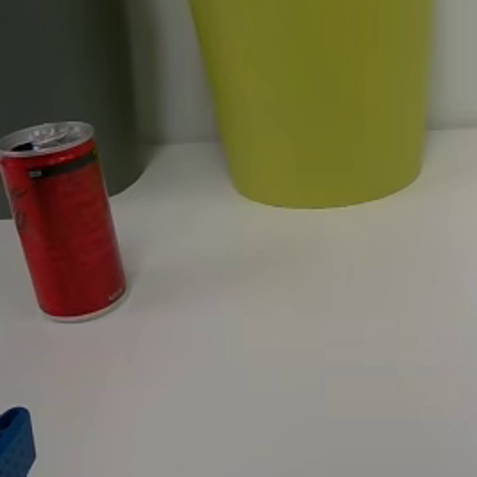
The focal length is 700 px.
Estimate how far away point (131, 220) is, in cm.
53.1
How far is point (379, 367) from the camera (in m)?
0.340
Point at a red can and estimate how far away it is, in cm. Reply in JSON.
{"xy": [56, 190], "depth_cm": 36.5}
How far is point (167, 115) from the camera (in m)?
0.695
